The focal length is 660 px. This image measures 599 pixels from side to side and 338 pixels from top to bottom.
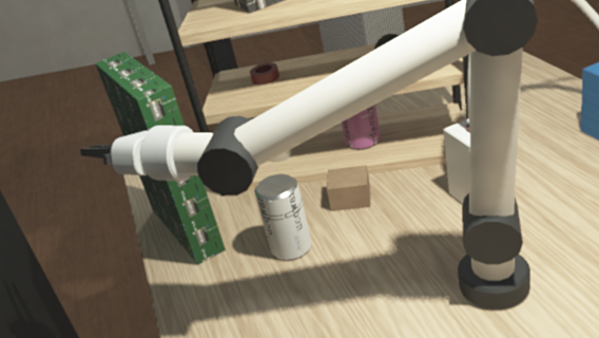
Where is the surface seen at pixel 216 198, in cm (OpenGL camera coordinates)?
(-15.3, -5.4, -120.2)

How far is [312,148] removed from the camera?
49.20 inches

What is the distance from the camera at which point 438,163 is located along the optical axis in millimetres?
1152

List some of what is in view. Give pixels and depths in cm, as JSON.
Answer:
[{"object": "can", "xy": [283, 216], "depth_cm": 96.5}]

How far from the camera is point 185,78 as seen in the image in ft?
3.53

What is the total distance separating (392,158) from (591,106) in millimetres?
328

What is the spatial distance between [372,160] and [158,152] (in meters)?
0.49

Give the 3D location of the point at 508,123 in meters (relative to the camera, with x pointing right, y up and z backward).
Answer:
(0.226, 0.050, -0.728)

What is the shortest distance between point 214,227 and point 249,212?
0.12m

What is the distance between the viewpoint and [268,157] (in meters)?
0.76

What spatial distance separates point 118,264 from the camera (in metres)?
2.32

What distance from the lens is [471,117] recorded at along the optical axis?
2.449 feet

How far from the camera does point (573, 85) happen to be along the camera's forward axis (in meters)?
1.29

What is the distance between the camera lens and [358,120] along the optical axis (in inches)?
46.26
